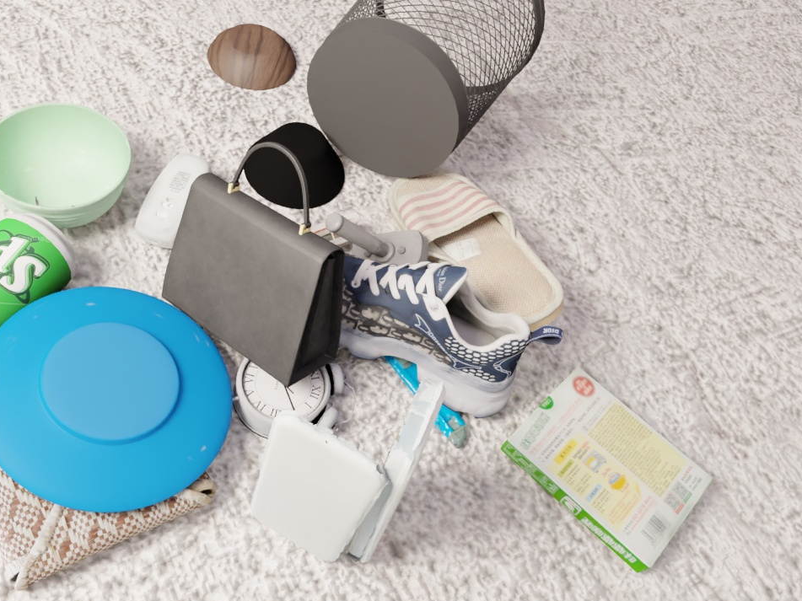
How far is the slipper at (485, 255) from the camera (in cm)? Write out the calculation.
Edges: (399, 178), (556, 318)
Real size across the view ≈ 22.9 cm
Size in the image = √((556 - 399)² + (318 - 178)²) = 210 px
Focal length ≈ 770 px
Depth = focal length × real size / size in the image = 770 × 22.9 / 210 = 84.0 cm
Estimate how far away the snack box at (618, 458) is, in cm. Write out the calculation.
Edges: (538, 406), (678, 528)
Real size across the view ≈ 18.4 cm
Size in the image = √((678 - 538)² + (528 - 406)²) = 186 px
Depth = focal length × real size / size in the image = 770 × 18.4 / 186 = 76.2 cm
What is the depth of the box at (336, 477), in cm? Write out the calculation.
Edges: (425, 374), (347, 554)
Real size across the view ≈ 16.1 cm
Size in the image = √((425 - 347)² + (554 - 374)²) = 196 px
Depth = focal length × real size / size in the image = 770 × 16.1 / 196 = 63.3 cm
